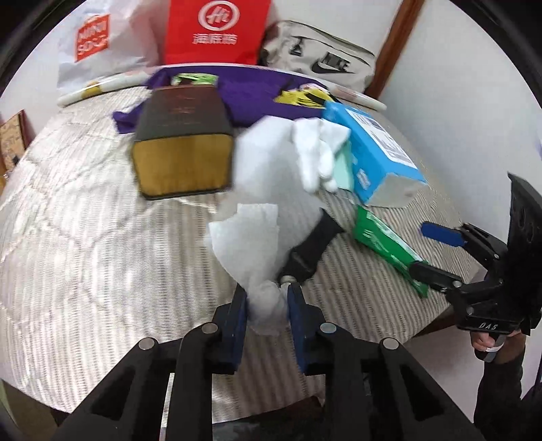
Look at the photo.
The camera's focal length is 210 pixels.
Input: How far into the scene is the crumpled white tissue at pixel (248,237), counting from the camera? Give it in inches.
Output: 5.1 inches
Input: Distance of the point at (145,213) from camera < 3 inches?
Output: no
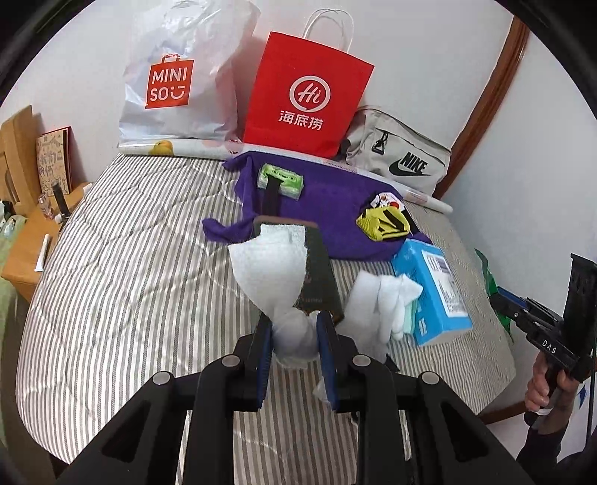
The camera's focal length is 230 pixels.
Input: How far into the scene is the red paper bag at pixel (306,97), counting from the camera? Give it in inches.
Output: 15.2 inches
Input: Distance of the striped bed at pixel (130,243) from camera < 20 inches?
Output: yes
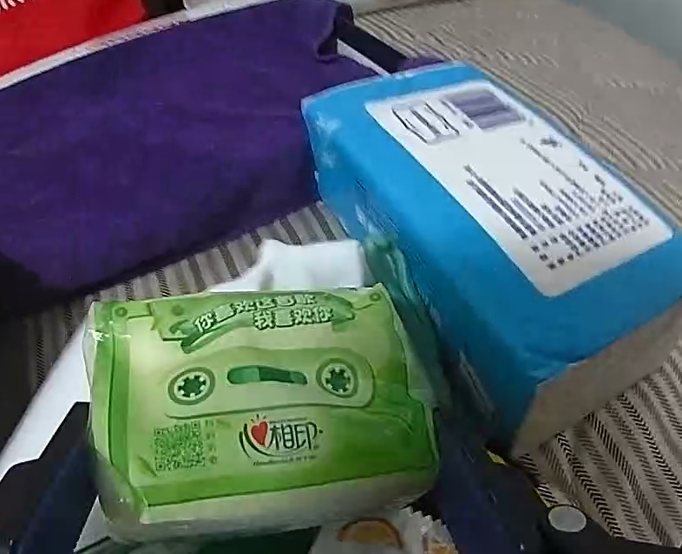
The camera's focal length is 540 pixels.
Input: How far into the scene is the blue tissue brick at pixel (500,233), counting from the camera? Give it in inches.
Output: 6.2 inches
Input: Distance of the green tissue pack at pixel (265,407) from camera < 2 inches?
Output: no
